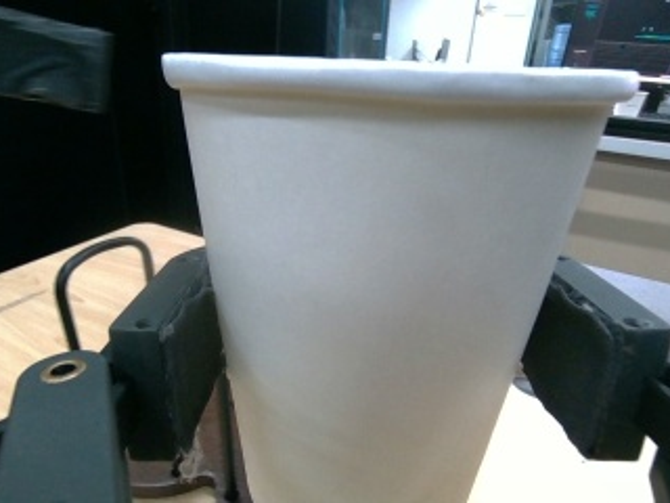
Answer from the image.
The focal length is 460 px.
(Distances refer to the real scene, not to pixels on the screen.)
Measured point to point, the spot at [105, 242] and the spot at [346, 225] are 26.7 cm apart.
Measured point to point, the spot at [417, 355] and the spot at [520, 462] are 29.2 cm apart.
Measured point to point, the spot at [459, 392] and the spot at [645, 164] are 146.9 cm apart.
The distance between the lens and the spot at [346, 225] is 5.8 cm.
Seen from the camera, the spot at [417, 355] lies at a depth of 6.6 cm.
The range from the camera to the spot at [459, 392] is 7.2 cm.
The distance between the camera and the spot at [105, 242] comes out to 28.2 cm.
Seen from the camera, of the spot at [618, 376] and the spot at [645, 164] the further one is the spot at [645, 164].
